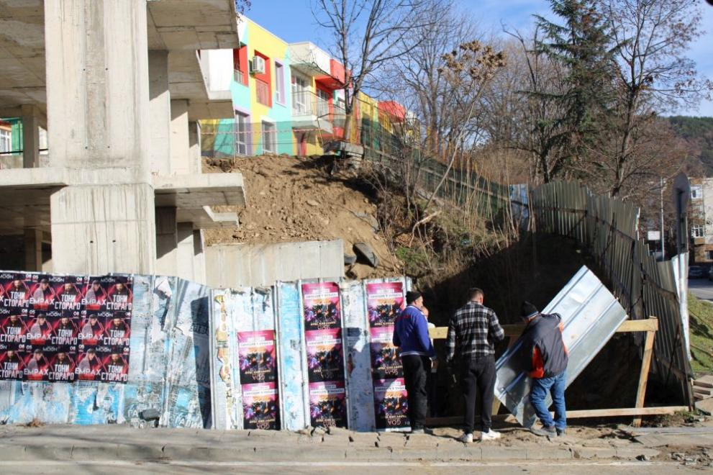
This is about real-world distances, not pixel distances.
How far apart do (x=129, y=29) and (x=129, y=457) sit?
21.8 ft

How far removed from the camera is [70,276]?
909cm

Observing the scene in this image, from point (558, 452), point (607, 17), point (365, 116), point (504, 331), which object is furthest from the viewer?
point (365, 116)

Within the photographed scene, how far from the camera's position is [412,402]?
8680 mm

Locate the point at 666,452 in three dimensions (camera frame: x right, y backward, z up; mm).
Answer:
(3352, -7820, -2322)

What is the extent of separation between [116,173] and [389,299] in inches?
190

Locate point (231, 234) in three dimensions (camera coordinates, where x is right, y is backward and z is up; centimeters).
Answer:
(-407, -2350, 11)

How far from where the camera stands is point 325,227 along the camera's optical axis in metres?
24.1

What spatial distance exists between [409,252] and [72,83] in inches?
572

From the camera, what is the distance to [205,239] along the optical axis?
921 inches

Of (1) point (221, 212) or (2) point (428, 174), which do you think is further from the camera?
(2) point (428, 174)

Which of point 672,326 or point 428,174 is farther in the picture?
point 428,174

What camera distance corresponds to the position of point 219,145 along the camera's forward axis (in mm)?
30875

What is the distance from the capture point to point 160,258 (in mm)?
15898

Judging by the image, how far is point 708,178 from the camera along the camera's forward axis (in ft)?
241

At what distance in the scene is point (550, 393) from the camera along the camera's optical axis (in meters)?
8.65

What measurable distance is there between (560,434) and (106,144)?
7747 mm

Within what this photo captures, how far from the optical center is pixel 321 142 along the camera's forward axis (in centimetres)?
3034

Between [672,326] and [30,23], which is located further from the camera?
[30,23]

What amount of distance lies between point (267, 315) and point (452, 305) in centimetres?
1293

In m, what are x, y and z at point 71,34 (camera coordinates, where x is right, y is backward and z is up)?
(-4.38, -11.13, 3.12)

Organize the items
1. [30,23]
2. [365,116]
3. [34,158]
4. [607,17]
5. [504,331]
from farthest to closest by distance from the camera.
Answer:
1. [365,116]
2. [607,17]
3. [34,158]
4. [30,23]
5. [504,331]

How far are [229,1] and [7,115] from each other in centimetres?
1011
